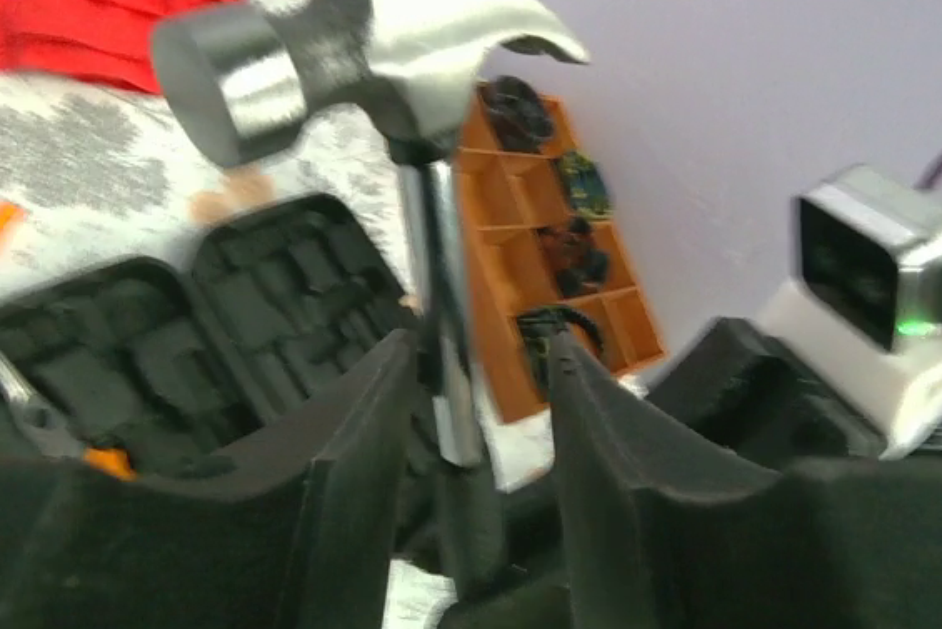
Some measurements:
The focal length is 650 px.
Could you tell me how far to the left or right the orange-handled screwdriver @ (x=40, y=421) is from the fingers?
About 22.5 centimetres left, I think.

remaining gripper advance to the orange-handled screwdriver @ (x=40, y=421)?
6.5 centimetres from the fingertips.

